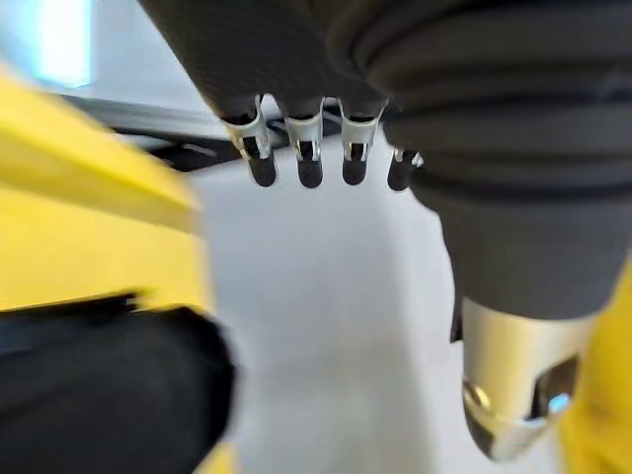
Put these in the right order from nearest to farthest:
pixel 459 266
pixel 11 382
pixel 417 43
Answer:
1. pixel 417 43
2. pixel 459 266
3. pixel 11 382

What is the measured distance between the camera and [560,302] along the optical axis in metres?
0.063

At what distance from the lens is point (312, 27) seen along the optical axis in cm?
6.6

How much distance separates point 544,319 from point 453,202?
1.25 inches

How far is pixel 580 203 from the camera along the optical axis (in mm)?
50

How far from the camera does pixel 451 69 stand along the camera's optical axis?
5.0 centimetres

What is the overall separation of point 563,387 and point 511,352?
0.65 inches

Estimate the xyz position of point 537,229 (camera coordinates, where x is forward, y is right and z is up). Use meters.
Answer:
(0.053, 0.037, 0.004)

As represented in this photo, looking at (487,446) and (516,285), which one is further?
(487,446)

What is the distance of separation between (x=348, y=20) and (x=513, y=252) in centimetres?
5.2

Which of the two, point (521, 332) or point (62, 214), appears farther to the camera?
point (62, 214)

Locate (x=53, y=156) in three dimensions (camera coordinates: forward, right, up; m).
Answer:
(0.200, -0.174, 0.063)

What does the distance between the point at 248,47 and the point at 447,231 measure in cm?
6.4

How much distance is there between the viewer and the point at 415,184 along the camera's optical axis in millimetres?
69

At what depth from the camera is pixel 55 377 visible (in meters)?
0.164

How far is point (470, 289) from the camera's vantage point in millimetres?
72

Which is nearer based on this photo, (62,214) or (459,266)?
(459,266)

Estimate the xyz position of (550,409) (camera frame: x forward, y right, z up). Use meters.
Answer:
(0.076, 0.056, -0.038)

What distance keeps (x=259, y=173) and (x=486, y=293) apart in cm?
13.6

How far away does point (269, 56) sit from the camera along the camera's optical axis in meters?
0.078

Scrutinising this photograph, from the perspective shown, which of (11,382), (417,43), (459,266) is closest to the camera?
(417,43)

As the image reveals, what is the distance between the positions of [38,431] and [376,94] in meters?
0.217

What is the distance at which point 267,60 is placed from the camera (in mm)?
79
